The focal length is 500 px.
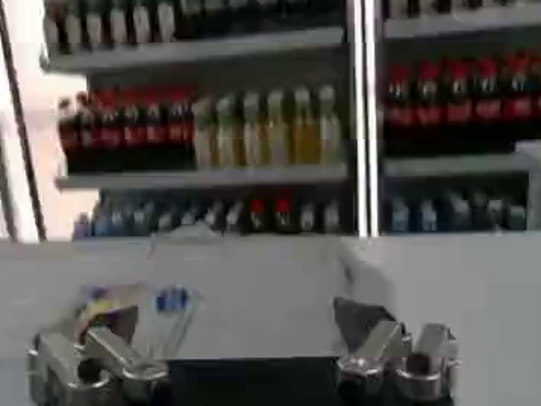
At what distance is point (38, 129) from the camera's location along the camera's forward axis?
2204 mm

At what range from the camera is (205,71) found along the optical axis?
139.6 centimetres

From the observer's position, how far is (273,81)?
1.384 metres

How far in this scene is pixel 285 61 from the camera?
1.365 metres

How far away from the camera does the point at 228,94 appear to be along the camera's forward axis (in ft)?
4.262

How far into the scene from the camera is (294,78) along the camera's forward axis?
1374 mm

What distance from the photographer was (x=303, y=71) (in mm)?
1369
